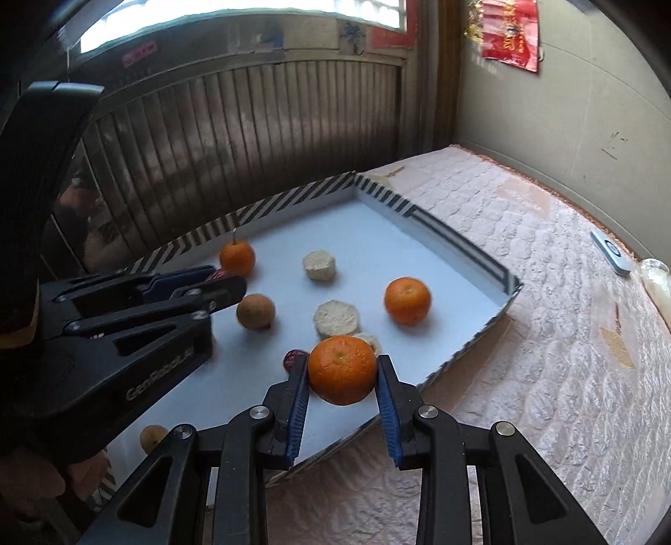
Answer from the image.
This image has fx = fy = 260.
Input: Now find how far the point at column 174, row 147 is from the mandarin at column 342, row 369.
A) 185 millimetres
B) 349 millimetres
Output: B
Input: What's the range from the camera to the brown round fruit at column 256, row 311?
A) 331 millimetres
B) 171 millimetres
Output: B
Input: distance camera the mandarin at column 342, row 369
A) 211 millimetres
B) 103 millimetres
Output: B
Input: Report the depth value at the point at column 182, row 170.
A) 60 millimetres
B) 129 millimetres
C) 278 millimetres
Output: C
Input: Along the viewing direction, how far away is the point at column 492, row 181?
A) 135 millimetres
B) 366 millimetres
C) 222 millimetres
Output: B
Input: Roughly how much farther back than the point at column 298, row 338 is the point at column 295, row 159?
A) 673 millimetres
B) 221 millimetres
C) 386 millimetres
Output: B
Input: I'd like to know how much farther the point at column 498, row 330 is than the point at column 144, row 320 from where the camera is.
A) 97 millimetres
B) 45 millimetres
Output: A
